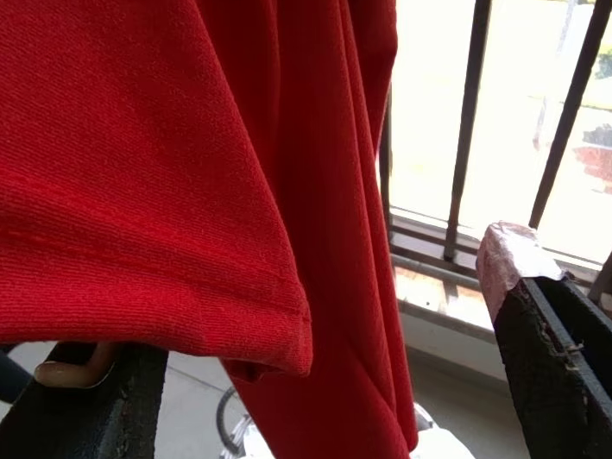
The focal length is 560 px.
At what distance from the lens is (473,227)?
108.8cm

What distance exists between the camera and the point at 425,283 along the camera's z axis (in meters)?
1.14

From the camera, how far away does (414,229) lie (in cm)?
115.3

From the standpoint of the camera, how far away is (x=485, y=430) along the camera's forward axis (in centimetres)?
118.4

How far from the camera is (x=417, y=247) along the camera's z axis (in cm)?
114.5

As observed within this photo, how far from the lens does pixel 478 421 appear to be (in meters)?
1.20
